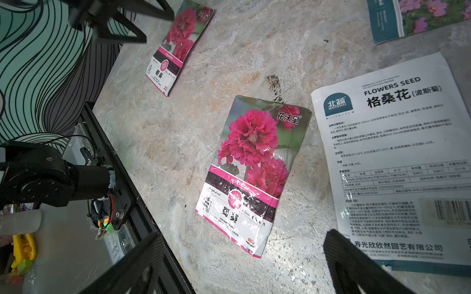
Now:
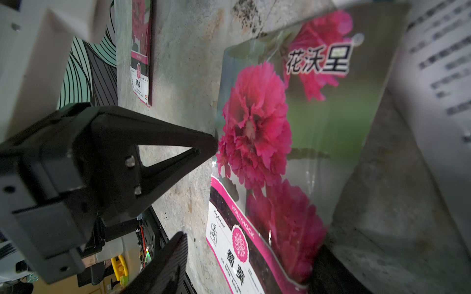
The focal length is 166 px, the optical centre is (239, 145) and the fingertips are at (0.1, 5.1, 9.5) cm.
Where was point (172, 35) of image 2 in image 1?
[214, 62]
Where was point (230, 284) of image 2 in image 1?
[222, 228]
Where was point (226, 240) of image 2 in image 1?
[222, 202]
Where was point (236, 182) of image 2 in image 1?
[237, 164]
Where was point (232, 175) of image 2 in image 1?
[234, 161]
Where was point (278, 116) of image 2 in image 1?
[272, 133]
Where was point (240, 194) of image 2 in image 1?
[241, 169]
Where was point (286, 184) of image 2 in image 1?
[273, 159]
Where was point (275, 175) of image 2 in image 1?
[267, 156]
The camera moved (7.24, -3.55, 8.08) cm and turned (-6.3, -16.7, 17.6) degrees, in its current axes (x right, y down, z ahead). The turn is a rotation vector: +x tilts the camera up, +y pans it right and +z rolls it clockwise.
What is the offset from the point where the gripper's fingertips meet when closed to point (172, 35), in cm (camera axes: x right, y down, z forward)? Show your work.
Match in image 1: (214, 62)
Lens distortion: small
Corrected for the turn = (214, 62) rotated by (6.3, 16.7, -17.6) degrees = (234, 45)
Shift in x = 234 − 172 = 62 px
Pixels from centre = 234 − 239 = -5 px
Depth = (focal length × move right − pixels from centre × move ahead) ÷ shift = (166 × 7.24 − (-5) × 8.08) ÷ 62 = (1201.84 − (-40.4)) ÷ 62 = 1242.24 ÷ 62 = 20.0 cm
Right of the camera ≈ -8.1 cm
Down from the camera ≈ -12.4 cm
From the fingertips = (right, down, depth) − fingertips = (-8.1, -12.4, 20.0) − (0.1, 5.1, 9.5) = (-8.2, -17.5, 10.5) cm
Between the fingers? no
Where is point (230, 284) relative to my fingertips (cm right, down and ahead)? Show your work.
Match in image 1: (222, 228)
Lens distortion: small
Corrected for the turn = (222, 228) rotated by (6.3, 16.7, -17.6) degrees = (293, 203)
Shift in y = 203 − 284 = -81 px
Pixels from centre = 203 − 145 = 58 px
Depth = (focal length × move down − pixels from centre × move ahead) ÷ shift = (166 × (-3.55) − 58 × 8.08) ÷ (-81) = (-589.3 − 468.64) ÷ (-81) = -1057.94 ÷ (-81) = 13.1 cm
Right of the camera ≈ -0.8 cm
Down from the camera ≈ 10.3 cm
From the fingertips = (right, down, depth) − fingertips = (-0.8, 10.3, 13.1) − (0.1, 5.1, 9.5) = (-0.9, 5.2, 3.6) cm
Between the fingers? no
